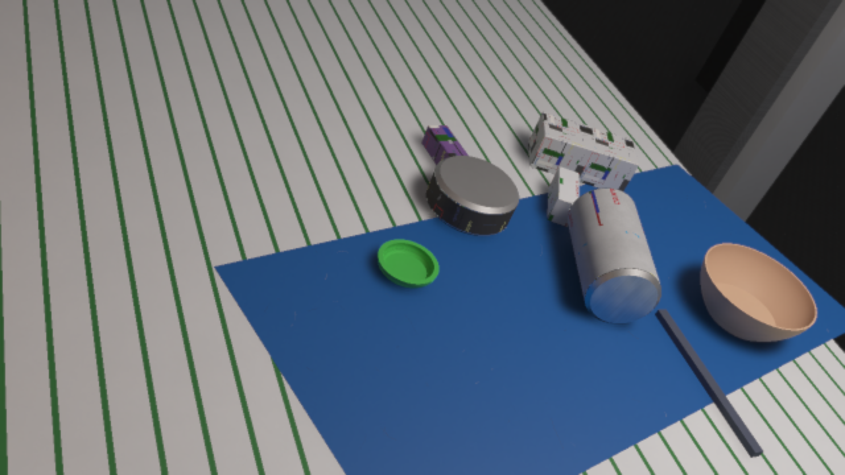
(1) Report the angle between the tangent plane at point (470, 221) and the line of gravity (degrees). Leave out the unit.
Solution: 0
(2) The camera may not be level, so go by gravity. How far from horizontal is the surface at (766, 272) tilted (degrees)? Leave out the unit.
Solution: 68
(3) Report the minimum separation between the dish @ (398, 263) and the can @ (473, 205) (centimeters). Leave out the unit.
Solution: 6
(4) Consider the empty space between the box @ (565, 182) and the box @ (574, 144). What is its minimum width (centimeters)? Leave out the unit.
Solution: 3
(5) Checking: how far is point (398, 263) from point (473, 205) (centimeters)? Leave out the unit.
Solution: 9
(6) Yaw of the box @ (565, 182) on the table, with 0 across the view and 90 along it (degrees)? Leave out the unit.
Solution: 81
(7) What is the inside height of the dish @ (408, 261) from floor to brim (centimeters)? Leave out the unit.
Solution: 1
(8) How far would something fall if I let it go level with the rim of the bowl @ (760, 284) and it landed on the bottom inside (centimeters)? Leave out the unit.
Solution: 4
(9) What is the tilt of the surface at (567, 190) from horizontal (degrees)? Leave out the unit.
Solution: 0
